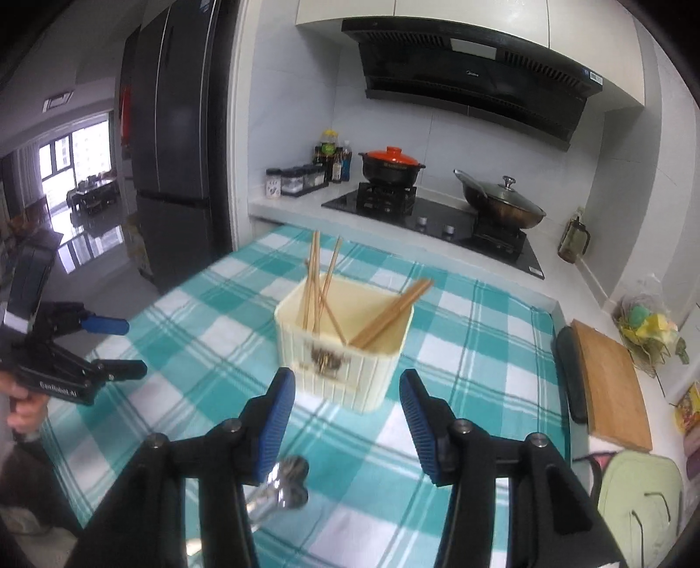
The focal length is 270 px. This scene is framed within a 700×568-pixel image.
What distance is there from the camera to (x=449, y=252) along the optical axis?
0.668 metres

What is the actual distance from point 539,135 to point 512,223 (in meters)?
0.454

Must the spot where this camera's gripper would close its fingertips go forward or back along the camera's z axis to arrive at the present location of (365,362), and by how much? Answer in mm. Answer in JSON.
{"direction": "forward", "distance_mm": 157}

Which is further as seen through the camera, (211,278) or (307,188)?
(307,188)

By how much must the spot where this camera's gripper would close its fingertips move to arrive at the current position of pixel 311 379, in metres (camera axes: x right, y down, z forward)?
(-0.046, 0.067, 0.216)

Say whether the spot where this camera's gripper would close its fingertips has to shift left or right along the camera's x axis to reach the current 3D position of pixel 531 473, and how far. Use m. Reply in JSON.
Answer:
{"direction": "right", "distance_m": 0.055}

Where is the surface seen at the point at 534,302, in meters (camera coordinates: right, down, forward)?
(0.497, 0.001, 0.580)

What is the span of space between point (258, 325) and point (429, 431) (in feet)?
1.397

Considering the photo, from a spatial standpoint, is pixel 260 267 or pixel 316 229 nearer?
pixel 260 267

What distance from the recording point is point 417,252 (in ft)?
2.230

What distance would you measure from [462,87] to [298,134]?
2.191ft

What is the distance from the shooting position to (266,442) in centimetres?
7.3

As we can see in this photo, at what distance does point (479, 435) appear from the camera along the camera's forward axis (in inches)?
2.90

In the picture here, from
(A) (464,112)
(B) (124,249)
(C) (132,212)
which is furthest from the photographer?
(B) (124,249)

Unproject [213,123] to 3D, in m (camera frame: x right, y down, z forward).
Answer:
(-0.425, -0.574, 0.645)

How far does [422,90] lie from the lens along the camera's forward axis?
0.774m

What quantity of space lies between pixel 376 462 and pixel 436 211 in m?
0.888

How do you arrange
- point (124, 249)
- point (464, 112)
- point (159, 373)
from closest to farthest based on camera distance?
point (159, 373) → point (464, 112) → point (124, 249)

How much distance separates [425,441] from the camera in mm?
83

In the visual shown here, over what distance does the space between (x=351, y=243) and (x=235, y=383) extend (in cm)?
51.2

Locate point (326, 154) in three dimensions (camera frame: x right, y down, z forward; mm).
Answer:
(-85, -643, 1045)

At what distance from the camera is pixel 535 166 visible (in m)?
0.800

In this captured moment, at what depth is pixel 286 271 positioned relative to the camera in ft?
2.002

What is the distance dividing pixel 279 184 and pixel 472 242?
2.172 ft

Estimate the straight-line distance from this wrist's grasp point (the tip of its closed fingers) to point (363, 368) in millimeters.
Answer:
170

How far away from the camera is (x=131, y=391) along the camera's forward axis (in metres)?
0.308

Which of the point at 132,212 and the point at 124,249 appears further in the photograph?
the point at 124,249
